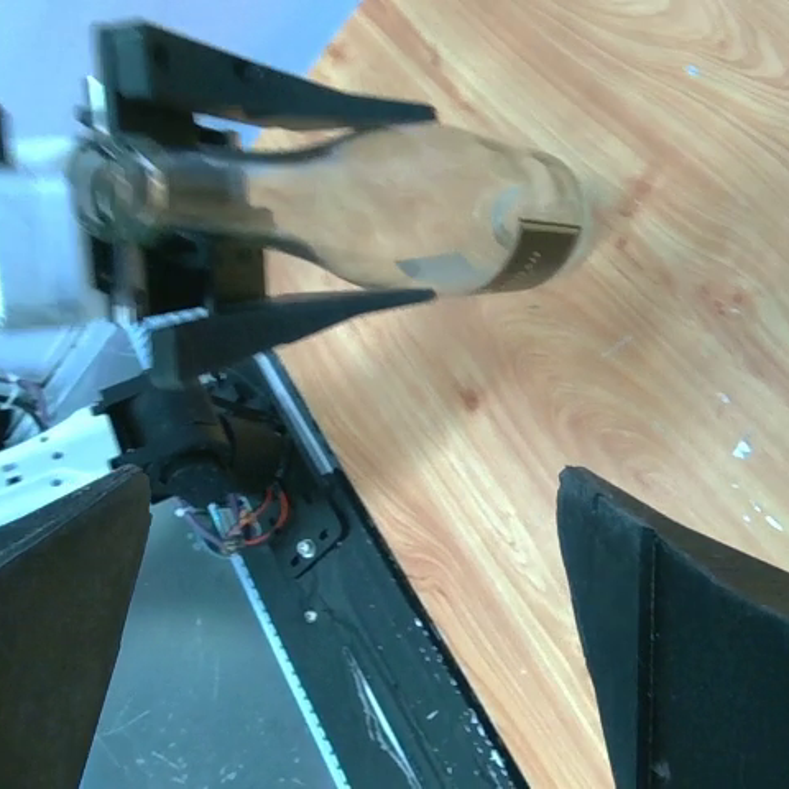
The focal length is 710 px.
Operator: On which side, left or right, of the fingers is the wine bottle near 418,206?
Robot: Right.
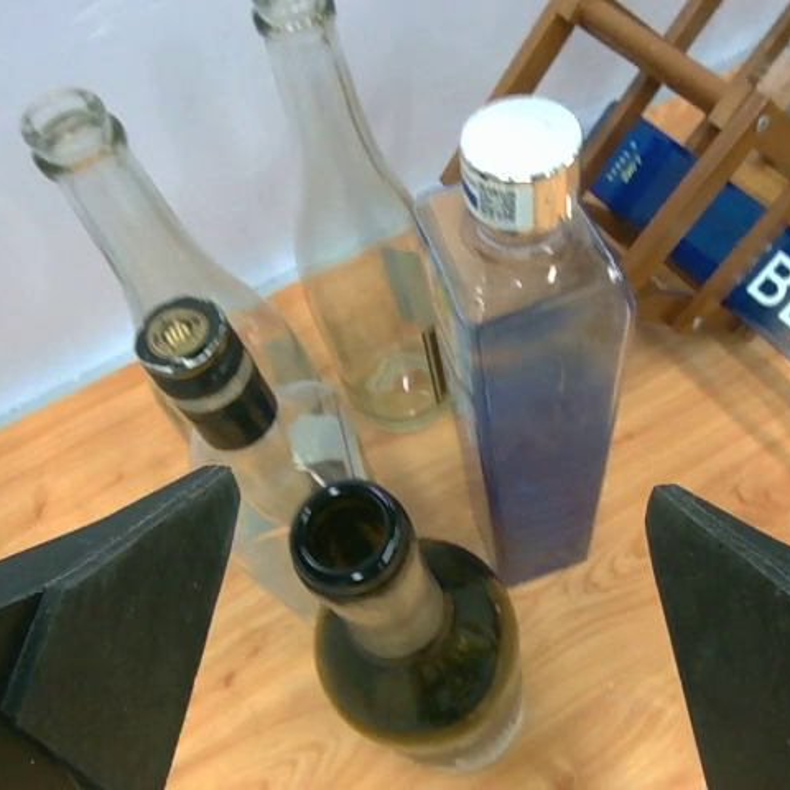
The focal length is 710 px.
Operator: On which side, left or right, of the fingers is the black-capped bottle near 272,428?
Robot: Left.
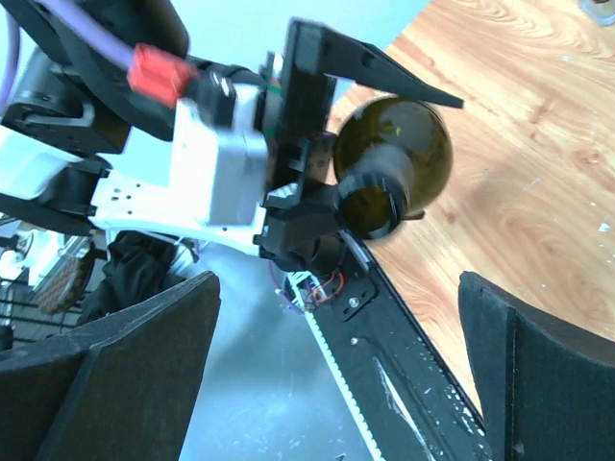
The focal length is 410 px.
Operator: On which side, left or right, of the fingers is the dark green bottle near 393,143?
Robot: Right.
